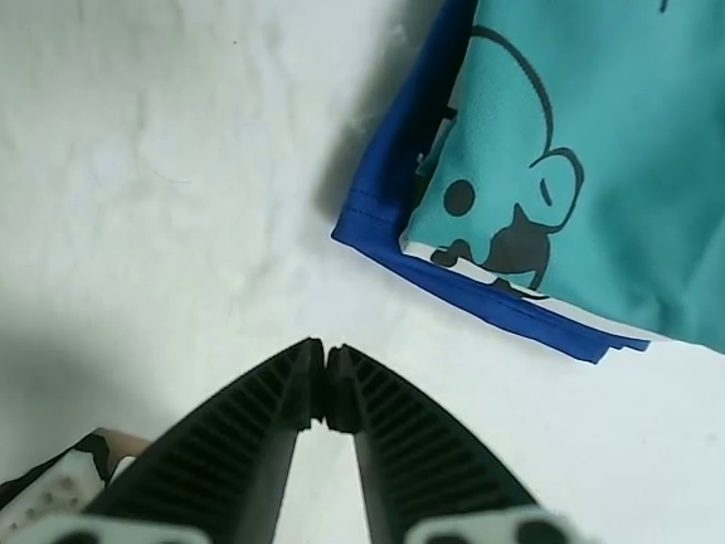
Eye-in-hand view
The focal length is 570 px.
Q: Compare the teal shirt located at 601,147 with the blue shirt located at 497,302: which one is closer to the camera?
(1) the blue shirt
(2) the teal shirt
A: 2
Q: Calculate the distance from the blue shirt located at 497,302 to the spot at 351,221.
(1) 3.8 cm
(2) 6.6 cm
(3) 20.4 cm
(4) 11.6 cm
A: 2
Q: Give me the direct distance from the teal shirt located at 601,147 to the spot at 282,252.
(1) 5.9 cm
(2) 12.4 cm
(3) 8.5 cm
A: 2
